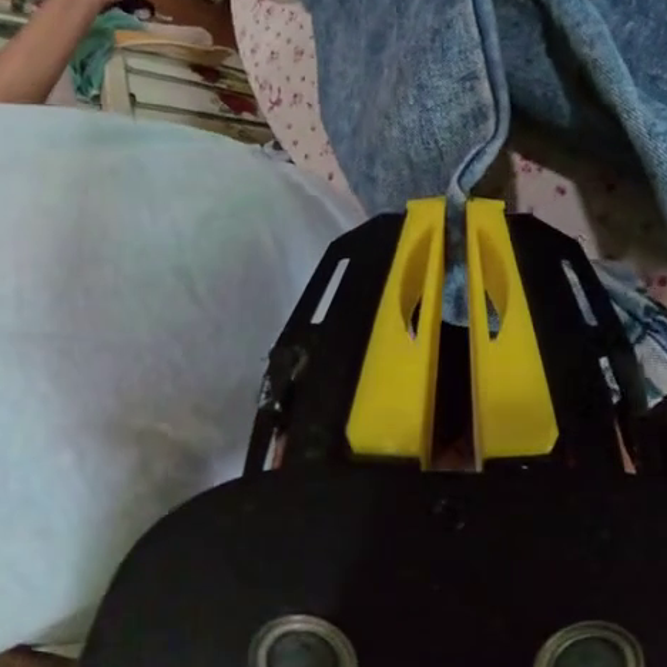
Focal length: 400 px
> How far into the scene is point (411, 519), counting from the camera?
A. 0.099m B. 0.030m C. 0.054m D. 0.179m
C
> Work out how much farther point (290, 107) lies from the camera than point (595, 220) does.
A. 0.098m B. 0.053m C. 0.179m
C
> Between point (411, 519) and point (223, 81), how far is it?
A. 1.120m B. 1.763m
A
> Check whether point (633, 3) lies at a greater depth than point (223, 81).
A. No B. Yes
A
